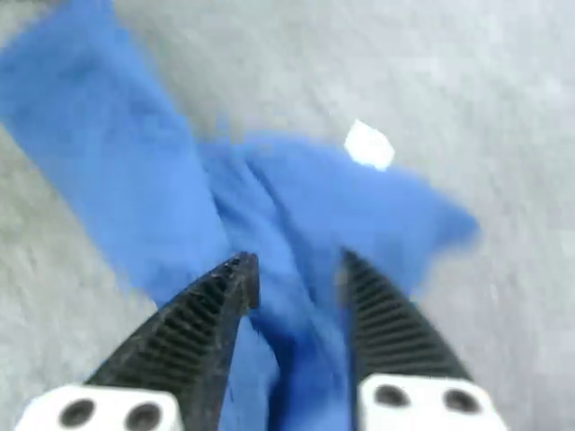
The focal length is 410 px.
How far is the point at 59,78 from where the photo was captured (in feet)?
0.524

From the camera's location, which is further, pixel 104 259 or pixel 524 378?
pixel 524 378

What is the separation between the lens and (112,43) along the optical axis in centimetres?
15.6

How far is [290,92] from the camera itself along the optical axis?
0.549 feet

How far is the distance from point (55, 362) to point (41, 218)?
0.249ft

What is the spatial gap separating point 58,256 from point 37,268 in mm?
12

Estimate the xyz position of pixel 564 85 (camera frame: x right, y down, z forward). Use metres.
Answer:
(0.120, -0.053, 0.173)

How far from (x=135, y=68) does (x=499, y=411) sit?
0.841 feet

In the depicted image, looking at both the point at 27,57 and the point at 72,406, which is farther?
the point at 27,57

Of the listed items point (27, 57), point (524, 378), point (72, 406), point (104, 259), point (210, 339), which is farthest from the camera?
point (524, 378)

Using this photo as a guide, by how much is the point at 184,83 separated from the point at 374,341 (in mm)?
123

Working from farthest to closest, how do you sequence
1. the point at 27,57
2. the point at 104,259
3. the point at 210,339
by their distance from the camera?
the point at 104,259
the point at 27,57
the point at 210,339

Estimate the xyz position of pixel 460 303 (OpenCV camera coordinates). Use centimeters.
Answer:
(8.9, 4.7, 20.6)

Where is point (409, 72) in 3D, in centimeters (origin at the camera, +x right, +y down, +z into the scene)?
(5.2, -5.7, 16.8)

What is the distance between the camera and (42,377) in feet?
0.671

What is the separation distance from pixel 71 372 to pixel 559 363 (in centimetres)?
25.8

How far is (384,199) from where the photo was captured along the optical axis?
18.3 centimetres

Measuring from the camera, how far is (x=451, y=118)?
0.573 ft

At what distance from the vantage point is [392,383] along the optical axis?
77 millimetres

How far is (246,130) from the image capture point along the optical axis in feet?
0.561

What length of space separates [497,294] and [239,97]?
6.23 inches

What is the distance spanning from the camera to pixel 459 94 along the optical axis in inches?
6.76

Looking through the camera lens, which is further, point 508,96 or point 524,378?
point 524,378
